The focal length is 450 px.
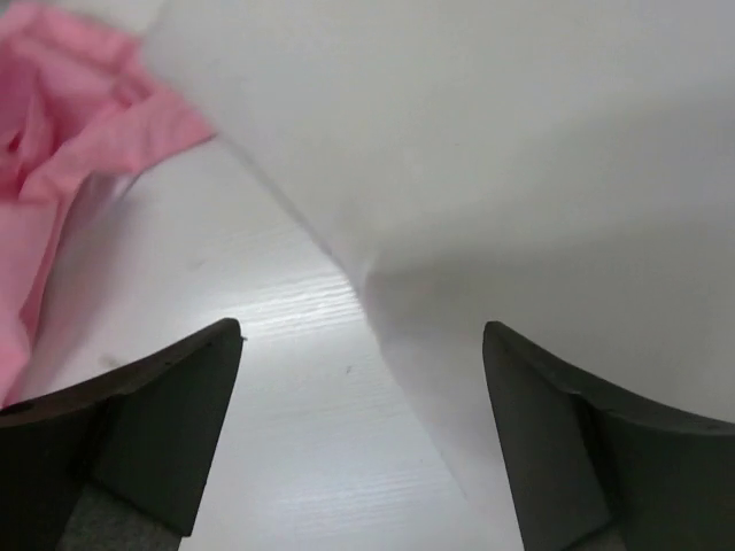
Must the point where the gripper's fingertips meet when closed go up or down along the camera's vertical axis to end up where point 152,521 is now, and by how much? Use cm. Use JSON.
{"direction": "down", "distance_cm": 3.3}

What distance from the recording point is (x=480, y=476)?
333mm

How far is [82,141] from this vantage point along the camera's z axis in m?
0.377

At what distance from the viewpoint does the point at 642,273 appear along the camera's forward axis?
1.018ft

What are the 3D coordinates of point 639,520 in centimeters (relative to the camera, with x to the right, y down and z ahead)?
(3.8, 3.6, 6.4)

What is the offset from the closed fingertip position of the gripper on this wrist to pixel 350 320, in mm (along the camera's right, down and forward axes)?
(-15, 18, 196)

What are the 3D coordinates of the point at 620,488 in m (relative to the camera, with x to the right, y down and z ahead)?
(0.035, 0.032, 0.065)

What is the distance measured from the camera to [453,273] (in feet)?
1.086

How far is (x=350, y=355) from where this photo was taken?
1.135 feet

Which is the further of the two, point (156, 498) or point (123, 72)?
point (123, 72)

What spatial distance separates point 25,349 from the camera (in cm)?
36.1

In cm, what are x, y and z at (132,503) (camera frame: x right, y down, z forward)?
(-4.7, 4.4, 8.6)

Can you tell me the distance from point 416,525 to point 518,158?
11.20 inches

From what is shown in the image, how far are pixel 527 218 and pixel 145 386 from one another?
0.284 meters

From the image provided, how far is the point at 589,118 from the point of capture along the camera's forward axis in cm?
31.2

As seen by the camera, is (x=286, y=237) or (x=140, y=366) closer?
(x=140, y=366)

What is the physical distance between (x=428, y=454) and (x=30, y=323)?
34.1cm

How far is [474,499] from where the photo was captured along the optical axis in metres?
0.335

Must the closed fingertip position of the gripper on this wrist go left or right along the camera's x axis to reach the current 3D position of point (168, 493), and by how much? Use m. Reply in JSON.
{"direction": "left", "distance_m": 0.041}

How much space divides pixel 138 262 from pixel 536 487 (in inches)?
14.35

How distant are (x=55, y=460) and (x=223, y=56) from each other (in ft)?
1.174

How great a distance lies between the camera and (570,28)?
0.311m

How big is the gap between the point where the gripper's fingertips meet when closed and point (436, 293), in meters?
0.191

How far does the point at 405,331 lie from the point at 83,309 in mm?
277

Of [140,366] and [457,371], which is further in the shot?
[457,371]
